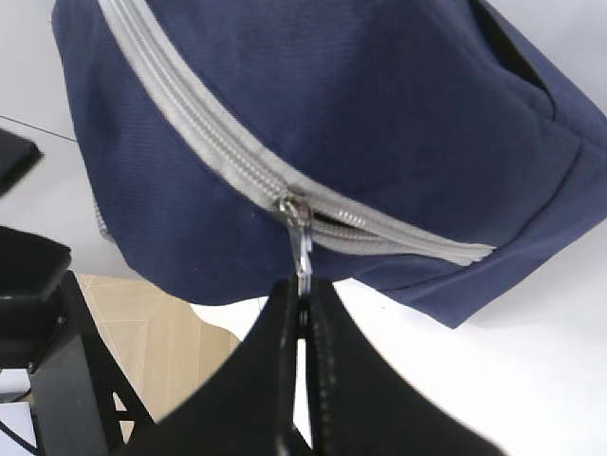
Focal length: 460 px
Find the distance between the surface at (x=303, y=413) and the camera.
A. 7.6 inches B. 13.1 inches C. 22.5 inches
B
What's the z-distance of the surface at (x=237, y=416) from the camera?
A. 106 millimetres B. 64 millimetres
B
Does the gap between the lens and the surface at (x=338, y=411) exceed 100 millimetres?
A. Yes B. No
B
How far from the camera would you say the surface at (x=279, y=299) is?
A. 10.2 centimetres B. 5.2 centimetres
A
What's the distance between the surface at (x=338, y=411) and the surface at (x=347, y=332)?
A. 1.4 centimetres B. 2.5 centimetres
B
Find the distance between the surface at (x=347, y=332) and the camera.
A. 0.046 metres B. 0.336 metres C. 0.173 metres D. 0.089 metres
D
